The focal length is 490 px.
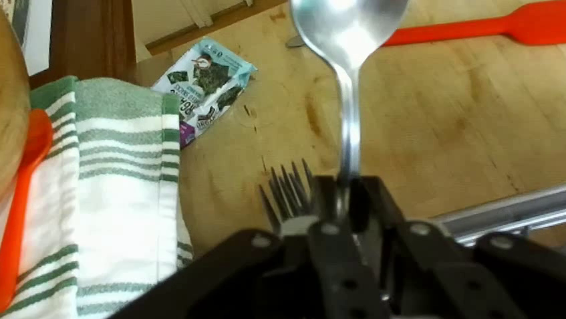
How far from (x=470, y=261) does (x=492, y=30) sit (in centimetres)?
47.4

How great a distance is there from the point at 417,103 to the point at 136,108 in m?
0.28

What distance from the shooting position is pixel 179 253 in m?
0.36

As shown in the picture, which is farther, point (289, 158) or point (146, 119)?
point (289, 158)

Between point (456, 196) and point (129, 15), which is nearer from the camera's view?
point (456, 196)

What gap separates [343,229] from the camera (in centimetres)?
12.9

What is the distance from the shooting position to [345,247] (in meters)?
0.12

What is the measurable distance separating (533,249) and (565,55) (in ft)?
1.45

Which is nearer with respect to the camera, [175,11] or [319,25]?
[319,25]

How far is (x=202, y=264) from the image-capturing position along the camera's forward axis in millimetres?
110

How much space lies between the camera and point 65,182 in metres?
0.35

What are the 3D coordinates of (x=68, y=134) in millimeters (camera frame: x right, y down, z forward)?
(-168, -20, 375)

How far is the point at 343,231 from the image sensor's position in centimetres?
12.8

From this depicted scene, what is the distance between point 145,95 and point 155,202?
97mm

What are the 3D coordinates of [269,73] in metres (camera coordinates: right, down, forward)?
(-0.017, -0.103, 0.586)

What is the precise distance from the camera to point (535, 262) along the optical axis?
0.12m

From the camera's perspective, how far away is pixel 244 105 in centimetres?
57.3

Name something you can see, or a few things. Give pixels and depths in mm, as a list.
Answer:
- snack bag (208, 85): 553 mm
- red spatula (559, 21): 505 mm
- red spoon (13, 242): 335 mm
- striped towel (123, 201): 350 mm
